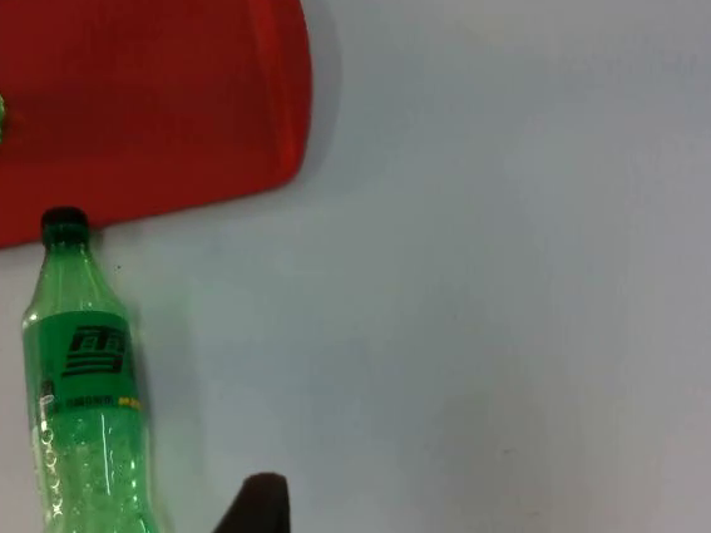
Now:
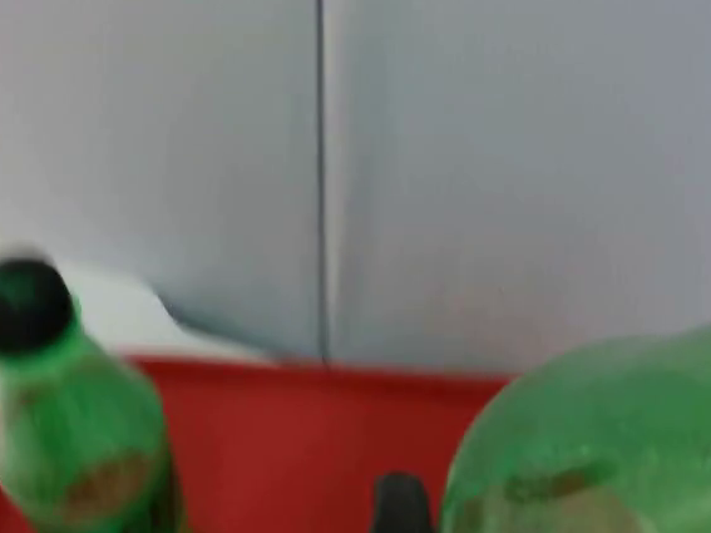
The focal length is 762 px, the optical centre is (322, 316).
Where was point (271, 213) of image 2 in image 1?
out of view
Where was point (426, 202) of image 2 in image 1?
out of view
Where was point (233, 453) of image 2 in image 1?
[3, 31]
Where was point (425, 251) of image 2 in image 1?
out of view
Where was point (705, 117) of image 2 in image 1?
out of view
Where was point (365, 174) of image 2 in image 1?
out of view
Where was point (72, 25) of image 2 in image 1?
out of view
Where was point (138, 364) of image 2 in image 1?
out of view
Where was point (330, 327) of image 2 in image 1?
out of view
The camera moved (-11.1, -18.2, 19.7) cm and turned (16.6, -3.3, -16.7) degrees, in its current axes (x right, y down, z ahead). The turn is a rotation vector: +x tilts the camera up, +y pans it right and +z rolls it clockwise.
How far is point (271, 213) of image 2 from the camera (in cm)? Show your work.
Same point in image 1: out of view, so can't triangulate
Estimated depth ~ 45.0 cm
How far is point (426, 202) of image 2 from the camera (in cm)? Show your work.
Same point in image 1: out of view, so can't triangulate
Estimated depth ~ 39.8 cm
